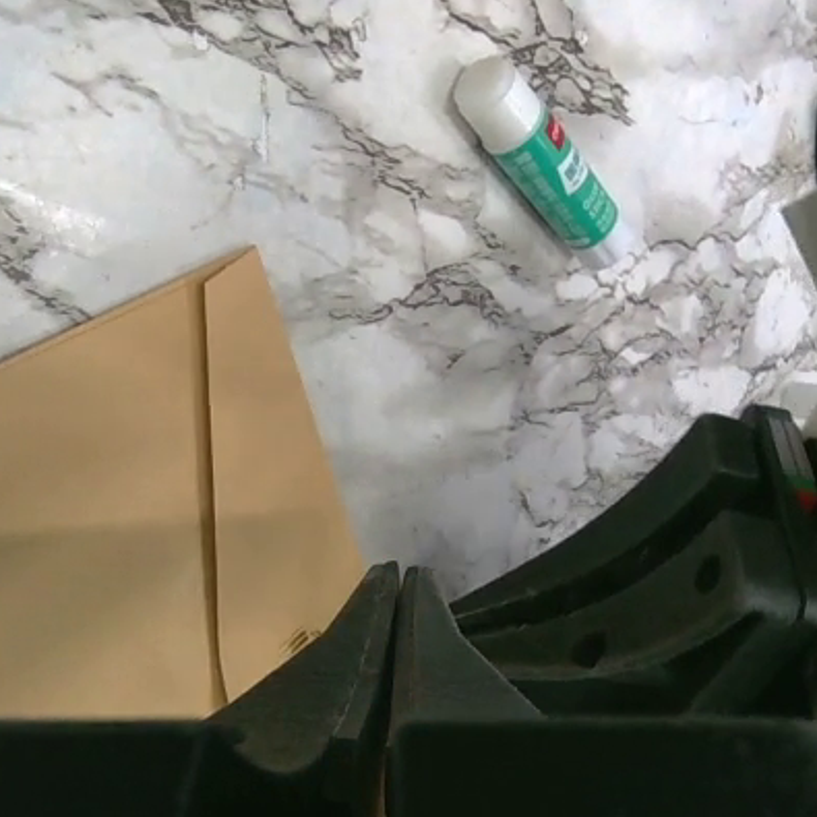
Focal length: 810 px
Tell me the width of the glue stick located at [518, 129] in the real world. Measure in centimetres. 1.9
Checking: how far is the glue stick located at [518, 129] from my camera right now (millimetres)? 213
